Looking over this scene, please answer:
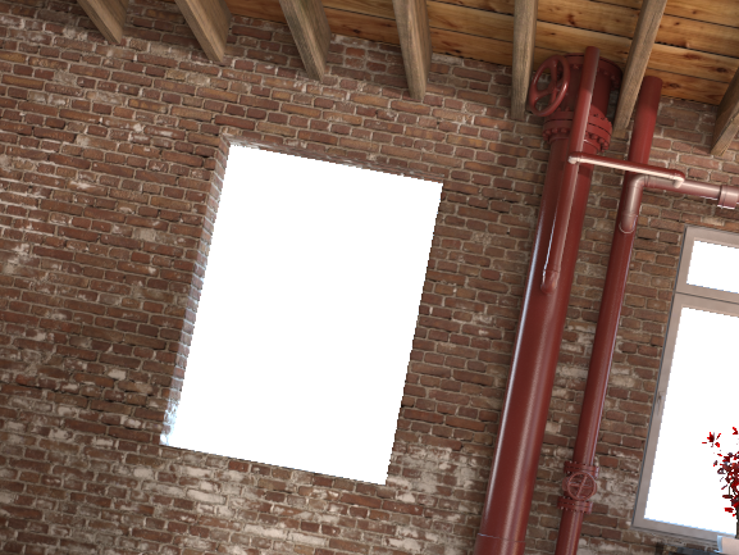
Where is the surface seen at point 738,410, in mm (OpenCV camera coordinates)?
(2116, 747, 6275)

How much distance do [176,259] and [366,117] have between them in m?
1.35

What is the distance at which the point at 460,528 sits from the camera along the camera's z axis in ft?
20.5

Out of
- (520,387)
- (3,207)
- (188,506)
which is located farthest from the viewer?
(3,207)

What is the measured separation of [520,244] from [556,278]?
56 cm

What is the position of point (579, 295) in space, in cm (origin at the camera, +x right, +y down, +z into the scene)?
(119, 9, 642)

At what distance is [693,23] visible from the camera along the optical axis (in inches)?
223

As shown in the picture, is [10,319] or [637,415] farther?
[10,319]

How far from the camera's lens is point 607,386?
6.31 m

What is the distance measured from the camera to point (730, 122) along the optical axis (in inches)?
236

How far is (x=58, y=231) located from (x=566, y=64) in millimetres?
3009

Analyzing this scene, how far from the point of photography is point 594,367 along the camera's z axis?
240 inches

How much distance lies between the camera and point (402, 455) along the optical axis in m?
6.37

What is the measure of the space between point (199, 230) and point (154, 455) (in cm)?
130

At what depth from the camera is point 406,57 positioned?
620cm

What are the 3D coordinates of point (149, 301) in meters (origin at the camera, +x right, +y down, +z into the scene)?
(-1.23, 0.15, 6.70)

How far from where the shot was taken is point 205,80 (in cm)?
689

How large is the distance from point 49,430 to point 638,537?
338 centimetres

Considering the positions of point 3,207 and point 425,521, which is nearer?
point 425,521

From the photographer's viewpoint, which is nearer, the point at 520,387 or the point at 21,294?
the point at 520,387

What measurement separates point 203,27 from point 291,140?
75cm

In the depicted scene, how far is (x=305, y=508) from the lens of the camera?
6.38 metres

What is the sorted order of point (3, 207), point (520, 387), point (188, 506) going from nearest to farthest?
point (520, 387) → point (188, 506) → point (3, 207)
